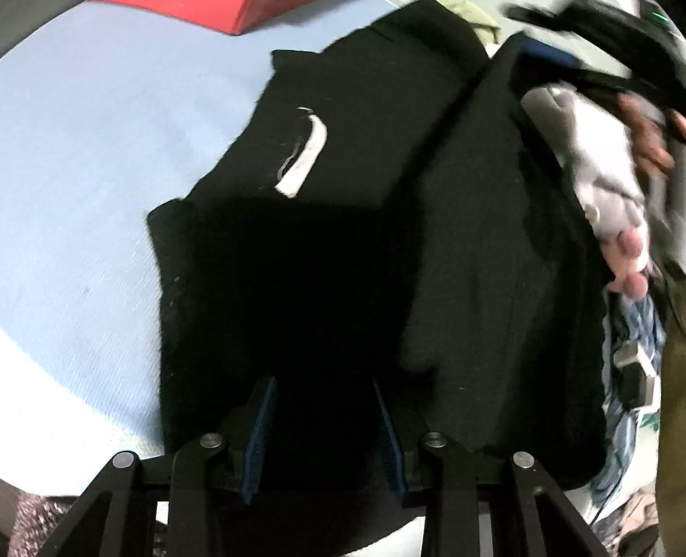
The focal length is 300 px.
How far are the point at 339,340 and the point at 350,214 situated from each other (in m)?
0.060

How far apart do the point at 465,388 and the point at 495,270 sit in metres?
0.073

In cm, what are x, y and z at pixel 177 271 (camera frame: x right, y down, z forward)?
(-7.0, -0.4, 11.3)

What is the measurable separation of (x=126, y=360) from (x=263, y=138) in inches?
4.90

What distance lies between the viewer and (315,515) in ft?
0.325

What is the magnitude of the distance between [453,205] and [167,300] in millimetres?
158

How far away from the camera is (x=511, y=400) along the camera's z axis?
152 mm

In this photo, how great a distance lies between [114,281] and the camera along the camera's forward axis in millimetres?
100

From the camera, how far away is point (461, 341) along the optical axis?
0.147 meters

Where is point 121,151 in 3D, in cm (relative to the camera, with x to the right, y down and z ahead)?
(-10.8, -6.6, 10.9)

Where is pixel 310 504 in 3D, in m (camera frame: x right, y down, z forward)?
(-0.012, 0.096, 0.101)

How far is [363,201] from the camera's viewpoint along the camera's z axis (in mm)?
147

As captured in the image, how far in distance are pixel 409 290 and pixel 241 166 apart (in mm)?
101

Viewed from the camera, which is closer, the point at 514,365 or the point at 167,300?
the point at 167,300

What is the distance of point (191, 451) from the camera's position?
0.204 feet

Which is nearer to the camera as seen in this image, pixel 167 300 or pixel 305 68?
pixel 167 300

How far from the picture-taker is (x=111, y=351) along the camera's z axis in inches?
3.70

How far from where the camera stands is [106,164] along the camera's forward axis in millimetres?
105

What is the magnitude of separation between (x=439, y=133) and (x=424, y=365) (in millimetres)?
147

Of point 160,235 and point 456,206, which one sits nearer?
point 160,235

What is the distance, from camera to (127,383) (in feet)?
0.308
